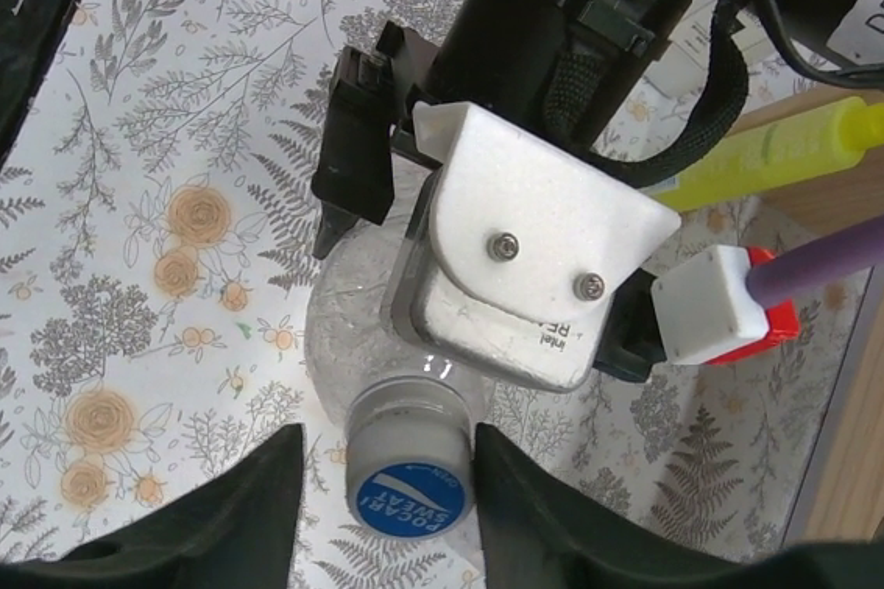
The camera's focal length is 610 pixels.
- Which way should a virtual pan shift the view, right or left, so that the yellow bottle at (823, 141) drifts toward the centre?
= right
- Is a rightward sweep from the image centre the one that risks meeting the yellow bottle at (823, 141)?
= yes
